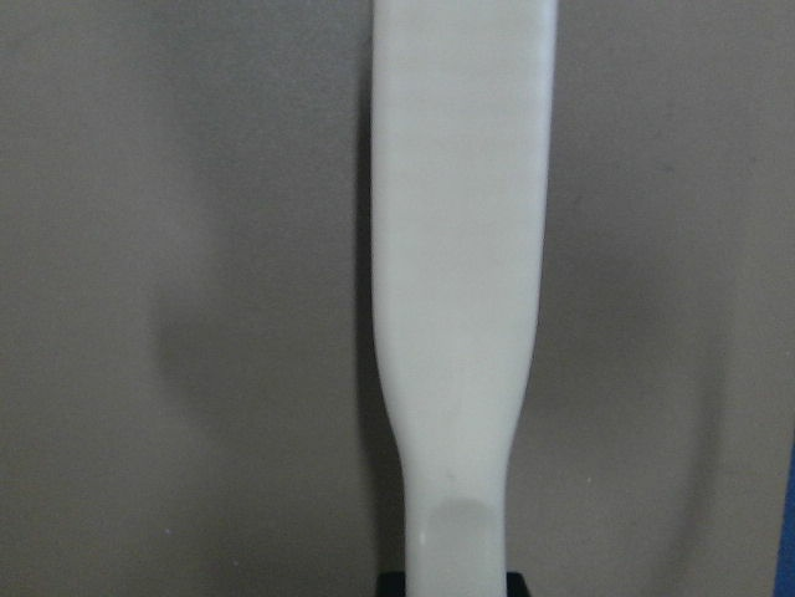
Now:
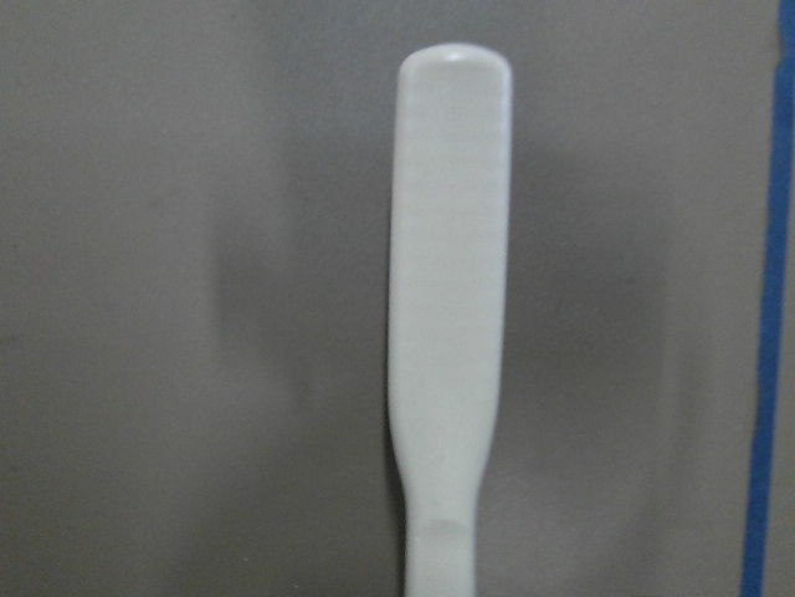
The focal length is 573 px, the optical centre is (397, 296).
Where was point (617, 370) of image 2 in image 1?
[629, 330]
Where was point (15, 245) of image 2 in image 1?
out of view
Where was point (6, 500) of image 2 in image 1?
out of view
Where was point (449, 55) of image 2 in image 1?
out of view
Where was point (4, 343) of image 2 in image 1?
out of view
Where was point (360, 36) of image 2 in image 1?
out of view
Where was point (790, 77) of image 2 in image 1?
out of view
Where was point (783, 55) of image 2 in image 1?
out of view
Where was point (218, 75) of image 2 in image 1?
out of view
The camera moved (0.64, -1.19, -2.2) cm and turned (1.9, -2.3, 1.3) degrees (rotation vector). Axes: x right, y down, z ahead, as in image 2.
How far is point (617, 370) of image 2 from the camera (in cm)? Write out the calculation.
In image 1: (629, 330)
Lens distortion: small
Corrected for the turn = (629, 330) rotated by (-1.9, 2.3, -1.3) degrees = (658, 344)
Disparity in x = 658 - 617 = 41 px
Pixels from centre = 658 - 397 = 261 px
Depth = (focal length * move right - pixels from centre * move ahead) / disparity = (573 * 0.64 - 261 * (-2.2)) / 41 = (366.72 - (-574.2)) / 41 = 940.92 / 41 = 22.9 cm
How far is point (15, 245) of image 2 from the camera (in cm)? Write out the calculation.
In image 1: out of view, so can't triangulate
Estimated depth ≈ 21.6 cm
